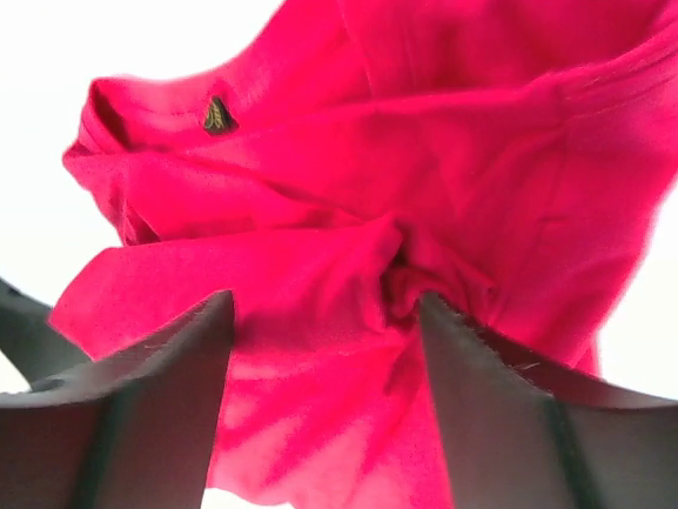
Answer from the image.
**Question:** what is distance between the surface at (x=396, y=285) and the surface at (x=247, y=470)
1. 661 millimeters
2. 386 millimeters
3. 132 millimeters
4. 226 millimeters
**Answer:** 3

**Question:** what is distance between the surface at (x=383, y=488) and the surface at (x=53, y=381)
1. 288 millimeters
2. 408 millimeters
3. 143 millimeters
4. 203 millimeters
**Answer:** 3

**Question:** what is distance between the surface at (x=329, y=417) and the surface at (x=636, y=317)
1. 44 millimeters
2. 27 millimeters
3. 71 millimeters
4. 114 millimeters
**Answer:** 4

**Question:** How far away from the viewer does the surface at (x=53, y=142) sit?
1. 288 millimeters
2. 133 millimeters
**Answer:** 1

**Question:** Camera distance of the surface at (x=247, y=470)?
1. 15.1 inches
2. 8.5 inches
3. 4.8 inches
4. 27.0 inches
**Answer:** 2

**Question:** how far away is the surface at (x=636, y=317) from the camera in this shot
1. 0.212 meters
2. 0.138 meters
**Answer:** 2

